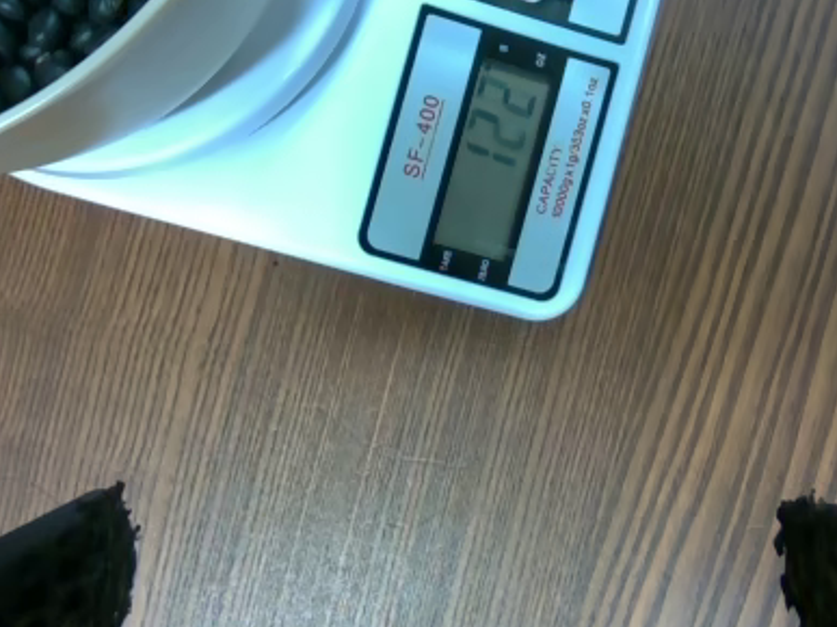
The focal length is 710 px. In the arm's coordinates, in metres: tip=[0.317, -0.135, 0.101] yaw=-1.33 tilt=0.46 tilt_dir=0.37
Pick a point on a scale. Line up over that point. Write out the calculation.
Scale: at (394, 145)
Where the gripper would land: (497, 399)
Error right in the picture ~ -0.027 m
Error up in the picture ~ 0.070 m
Picture right, in the arm's axes = (cos(yaw), sin(yaw)) = (cos(-1.33), sin(-1.33)) = (0.238, -0.971)
Picture up, in the arm's axes = (-sin(yaw), cos(yaw)) = (0.971, 0.238)
Move = error right * picture right + error up * picture up = -0.027 * (0.238, -0.971) + 0.070 * (0.971, 0.238) = (0.062, 0.043) m
New position = tip + move = (0.317, -0.135) + (0.062, 0.043) = (0.379, -0.092) m
Distance to move = sqrt(0.062**2 + 0.043**2) = 0.075 m
Lined up before the move (within 0.02 m)? 0.075 >= 0.02, so no
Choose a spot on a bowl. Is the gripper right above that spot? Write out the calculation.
Bowl: at (139, 76)
Where the gripper would land: (497, 399)
Error right in the picture ~ -0.058 m
Error up in the picture ~ 0.068 m
Picture right, in the arm's axes = (cos(yaw), sin(yaw)) = (cos(-1.33), sin(-1.33)) = (0.238, -0.971)
Picture up, in the arm's axes = (-sin(yaw), cos(yaw)) = (0.971, 0.238)
Move = error right * picture right + error up * picture up = -0.058 * (0.238, -0.971) + 0.068 * (0.971, 0.238) = (0.052, 0.073) m
New position = tip + move = (0.317, -0.135) + (0.052, 0.073) = (0.369, -0.062) m
Distance to move = sqrt(0.052**2 + 0.073**2) = 0.090 m
Lined up (within 0.02 m)? 0.090 >= 0.02, so no
